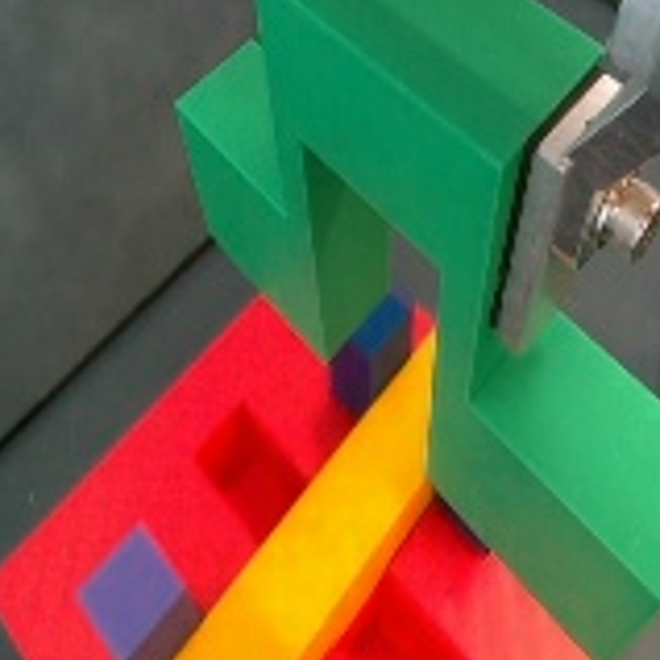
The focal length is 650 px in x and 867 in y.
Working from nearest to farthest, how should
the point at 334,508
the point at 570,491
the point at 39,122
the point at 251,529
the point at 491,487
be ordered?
the point at 570,491
the point at 491,487
the point at 334,508
the point at 251,529
the point at 39,122

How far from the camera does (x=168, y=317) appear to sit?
445 mm

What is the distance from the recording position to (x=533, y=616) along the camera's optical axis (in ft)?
0.94

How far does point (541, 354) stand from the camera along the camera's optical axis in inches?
6.19

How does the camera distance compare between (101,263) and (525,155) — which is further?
(101,263)

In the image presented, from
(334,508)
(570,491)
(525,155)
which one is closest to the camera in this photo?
(525,155)

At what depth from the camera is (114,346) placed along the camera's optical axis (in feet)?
1.43

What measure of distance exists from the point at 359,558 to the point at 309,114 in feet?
0.56

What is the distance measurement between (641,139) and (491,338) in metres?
0.05

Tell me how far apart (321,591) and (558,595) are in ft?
0.42

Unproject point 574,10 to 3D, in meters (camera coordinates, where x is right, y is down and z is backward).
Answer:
(0.222, -0.218, -0.574)

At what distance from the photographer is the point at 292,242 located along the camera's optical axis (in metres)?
0.19

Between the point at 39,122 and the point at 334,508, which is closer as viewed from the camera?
the point at 334,508

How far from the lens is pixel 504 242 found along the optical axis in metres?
0.12

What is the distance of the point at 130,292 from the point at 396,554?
233mm

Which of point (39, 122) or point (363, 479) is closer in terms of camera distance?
point (363, 479)

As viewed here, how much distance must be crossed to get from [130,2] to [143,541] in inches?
11.51

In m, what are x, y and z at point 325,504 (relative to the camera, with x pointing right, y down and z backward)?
(-0.001, 0.058, -0.288)

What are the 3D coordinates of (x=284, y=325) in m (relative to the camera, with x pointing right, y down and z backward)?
(-0.025, -0.002, -0.368)

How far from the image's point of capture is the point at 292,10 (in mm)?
130

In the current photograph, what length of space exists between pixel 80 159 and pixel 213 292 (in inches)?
4.13

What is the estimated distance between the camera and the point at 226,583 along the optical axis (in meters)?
0.30

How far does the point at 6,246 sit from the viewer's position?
0.40m
